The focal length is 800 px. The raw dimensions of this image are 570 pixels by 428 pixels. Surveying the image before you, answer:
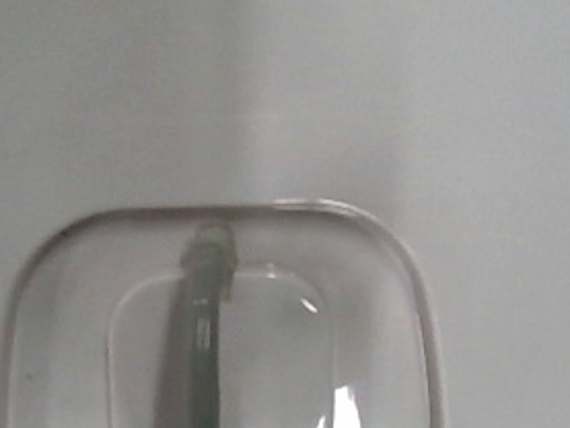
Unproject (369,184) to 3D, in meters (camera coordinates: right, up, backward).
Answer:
(0.019, 0.007, -0.181)

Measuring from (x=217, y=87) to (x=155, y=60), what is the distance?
0.015 meters

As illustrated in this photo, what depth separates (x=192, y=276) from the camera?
0.172 m

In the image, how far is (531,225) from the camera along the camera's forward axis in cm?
18.4

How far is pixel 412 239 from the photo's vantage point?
0.183m

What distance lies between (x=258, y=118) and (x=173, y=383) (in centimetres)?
6.3

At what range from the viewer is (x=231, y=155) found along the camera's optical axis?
0.583 ft

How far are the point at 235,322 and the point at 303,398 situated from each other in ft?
0.080

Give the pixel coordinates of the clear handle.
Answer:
(204,317)

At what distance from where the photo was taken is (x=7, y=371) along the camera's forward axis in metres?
0.181

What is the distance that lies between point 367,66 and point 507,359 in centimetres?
7.5

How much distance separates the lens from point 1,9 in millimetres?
171

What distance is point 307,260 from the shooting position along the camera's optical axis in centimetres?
18.1

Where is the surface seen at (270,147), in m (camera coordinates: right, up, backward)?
(-0.003, 0.015, -0.178)

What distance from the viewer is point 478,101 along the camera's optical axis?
0.593ft
